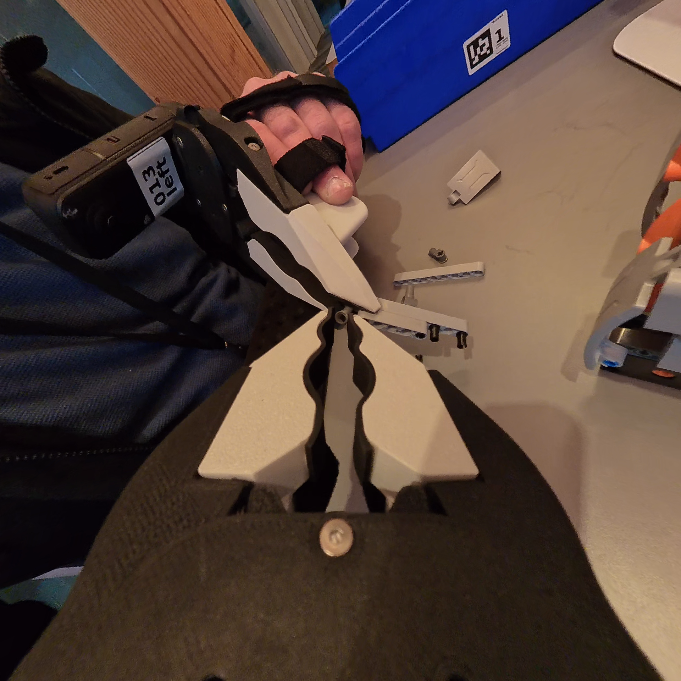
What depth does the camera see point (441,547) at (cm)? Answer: 4.8 cm.
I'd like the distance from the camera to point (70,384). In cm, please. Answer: 21.0 cm.
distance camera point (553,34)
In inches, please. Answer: 11.2 in.
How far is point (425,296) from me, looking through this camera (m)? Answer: 0.226 m.
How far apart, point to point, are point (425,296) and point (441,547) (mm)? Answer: 197 mm.
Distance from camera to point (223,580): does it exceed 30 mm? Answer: Yes.
